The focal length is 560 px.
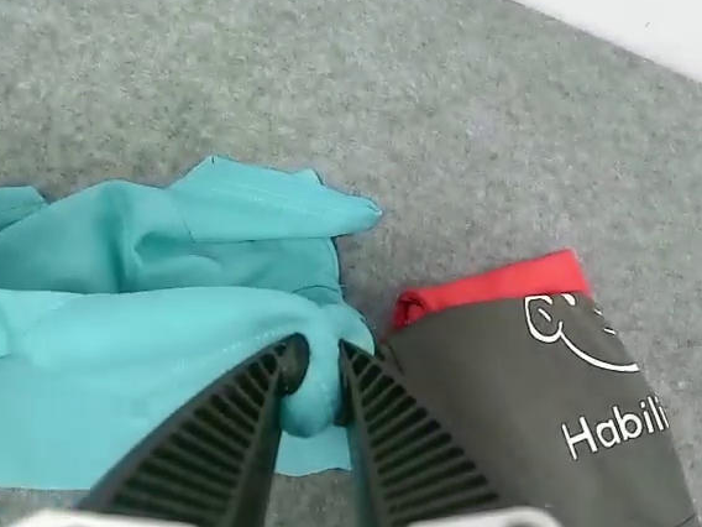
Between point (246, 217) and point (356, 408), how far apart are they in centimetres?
19.1

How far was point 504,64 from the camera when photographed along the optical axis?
420 millimetres

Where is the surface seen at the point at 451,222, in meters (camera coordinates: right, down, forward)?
(0.066, -0.027, 0.365)

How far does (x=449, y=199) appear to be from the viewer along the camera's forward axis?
369 millimetres

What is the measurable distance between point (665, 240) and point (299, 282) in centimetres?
29.6

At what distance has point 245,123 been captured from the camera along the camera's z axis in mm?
338

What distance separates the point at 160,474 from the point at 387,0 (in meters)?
0.39

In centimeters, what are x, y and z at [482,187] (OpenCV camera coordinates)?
(9.0, -5.2, 38.1)

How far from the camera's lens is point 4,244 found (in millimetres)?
242

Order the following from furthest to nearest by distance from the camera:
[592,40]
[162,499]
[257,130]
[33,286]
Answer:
[592,40] → [257,130] → [33,286] → [162,499]

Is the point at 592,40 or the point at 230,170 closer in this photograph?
the point at 230,170

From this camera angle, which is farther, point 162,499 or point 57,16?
point 57,16

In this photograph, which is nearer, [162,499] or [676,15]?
[162,499]

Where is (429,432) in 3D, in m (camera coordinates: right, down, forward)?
(0.014, 0.031, 0.101)

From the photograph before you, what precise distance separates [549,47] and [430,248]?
21.3 centimetres

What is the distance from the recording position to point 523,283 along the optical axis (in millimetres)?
344

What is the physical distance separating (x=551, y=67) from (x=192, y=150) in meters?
0.29

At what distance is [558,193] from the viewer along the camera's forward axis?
1.313 feet

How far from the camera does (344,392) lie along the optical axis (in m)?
0.12

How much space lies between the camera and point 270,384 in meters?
0.11

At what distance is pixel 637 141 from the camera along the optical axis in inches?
17.38

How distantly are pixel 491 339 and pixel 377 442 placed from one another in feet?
0.69

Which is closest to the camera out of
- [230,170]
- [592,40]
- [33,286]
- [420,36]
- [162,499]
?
[162,499]
